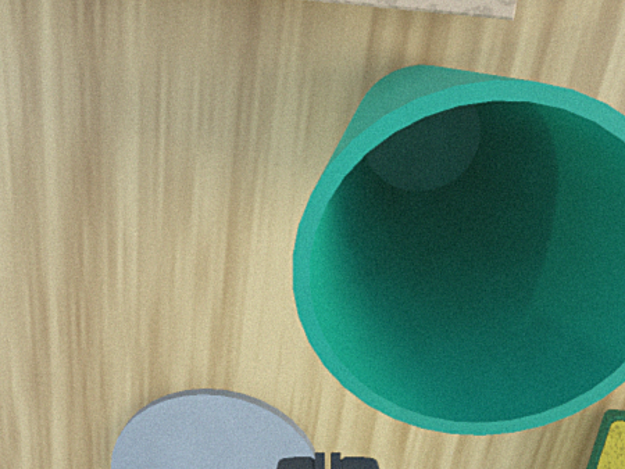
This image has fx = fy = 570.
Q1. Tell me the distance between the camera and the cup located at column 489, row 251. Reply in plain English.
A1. The z-distance from the camera to the cup located at column 489, row 251 is 5.9 in.

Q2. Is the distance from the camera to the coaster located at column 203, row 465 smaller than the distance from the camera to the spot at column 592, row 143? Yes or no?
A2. No.

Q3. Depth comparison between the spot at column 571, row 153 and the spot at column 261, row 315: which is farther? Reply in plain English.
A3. When the spot at column 571, row 153 and the spot at column 261, row 315 are compared by camera distance, the farther is the spot at column 261, row 315.

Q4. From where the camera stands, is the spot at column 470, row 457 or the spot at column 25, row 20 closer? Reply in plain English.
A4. Of the spot at column 470, row 457 and the spot at column 25, row 20, the camera is closer to the spot at column 25, row 20.

